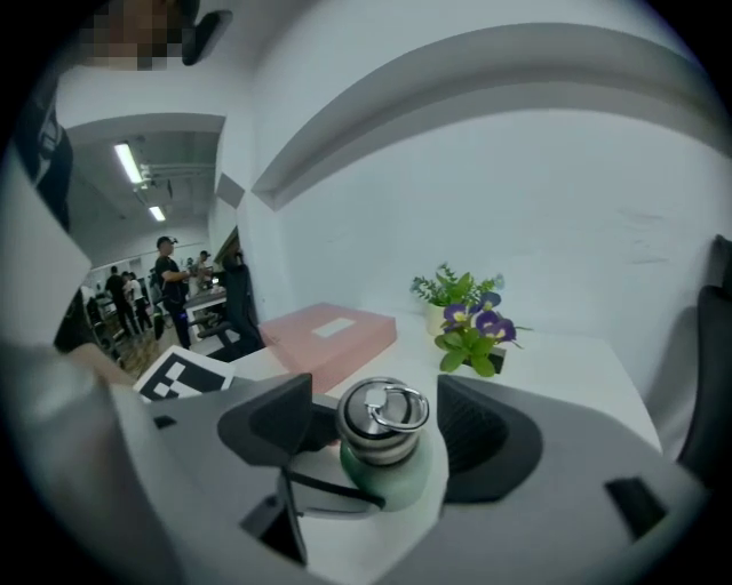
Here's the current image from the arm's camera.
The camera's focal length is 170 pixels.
> In this photo, does the spot at pixel [331, 175] lie less than 28 centimeters from the point the shot was taken from?
no
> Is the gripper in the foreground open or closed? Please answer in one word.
Open
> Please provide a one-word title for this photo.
Workspace
> Say the depth of the steel lid at [380, 422]. Answer in cm.
It's roughly 8 centimeters from the lens.
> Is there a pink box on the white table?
Yes, a pink box is on the white table.
